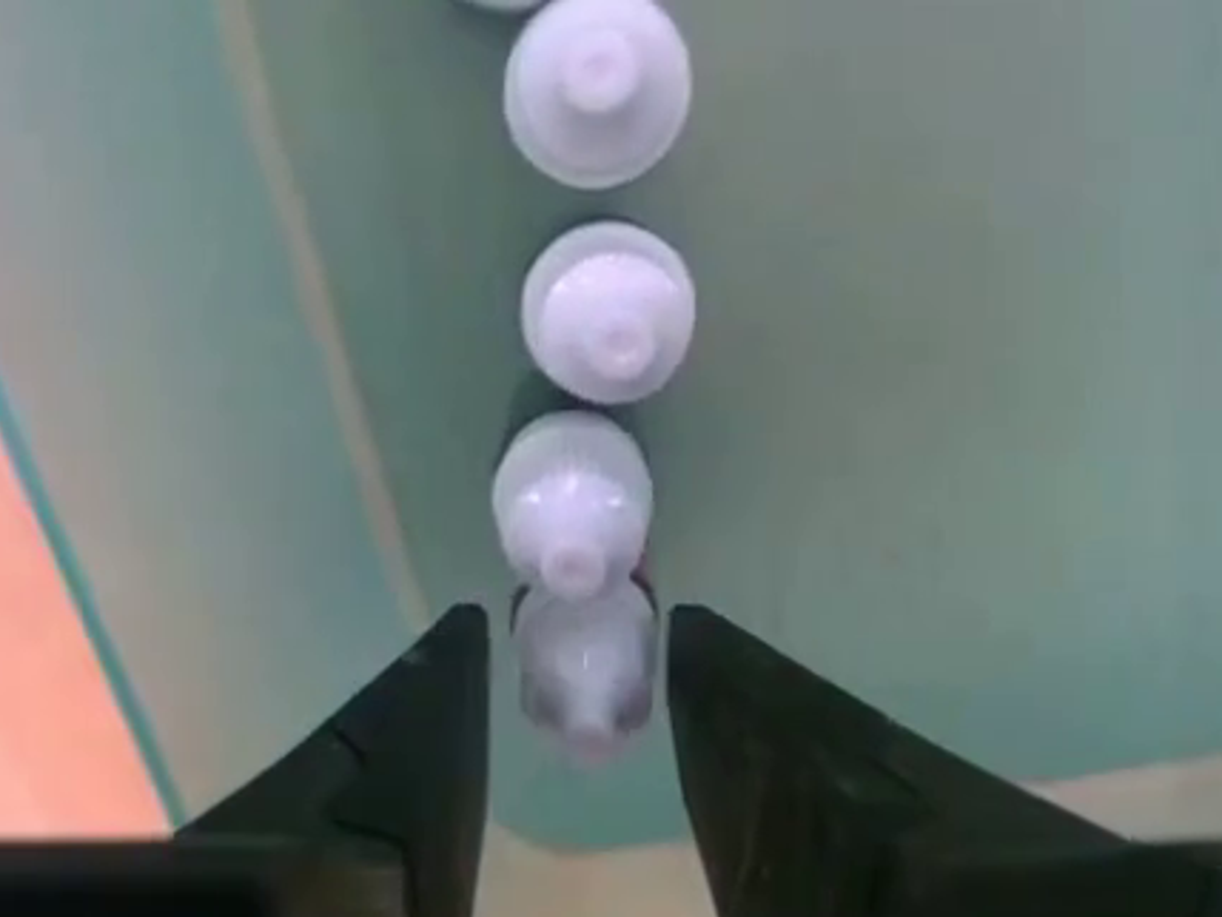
**Question:** How wide should I open the fingers to get around the white-capped food coloring bottle?
(A) 0.6 in (B) 1.3 in
**Answer:** (A)

**Question:** camera to the white-capped food coloring bottle distance pls
(A) 4.1 in (B) 1.8 in (C) 6.2 in (D) 2.7 in
**Answer:** (A)

